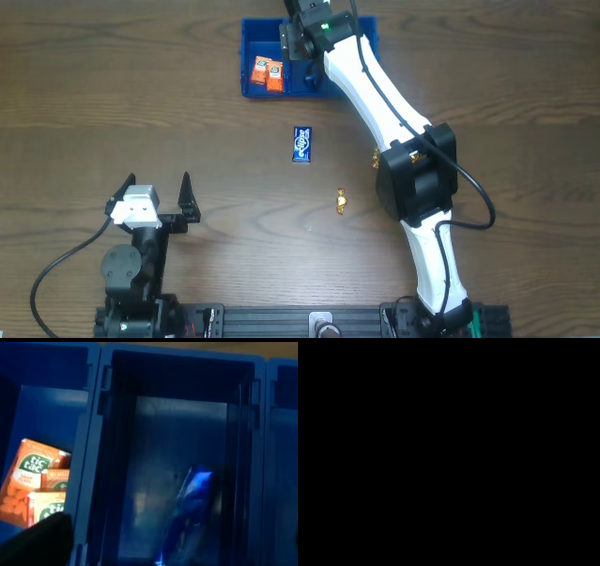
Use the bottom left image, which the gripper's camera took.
Question: how much further forward from the gripper tips to the blue candy seen at column 188, row 508
Answer: 7.8 centimetres

Question: does the gripper's pointing line pass within 5 centimetres of the blue candy seen at column 188, row 508
Answer: No

Question: With depth held fixed, what translation aligns the gripper with the tray seen at column 100, row 367?
Answer: 5.4 centimetres left; 2.8 centimetres up

Question: Along the approach direction, how far is the tray seen at column 100, row 367 past the fingertips?
Answer: 8.9 centimetres

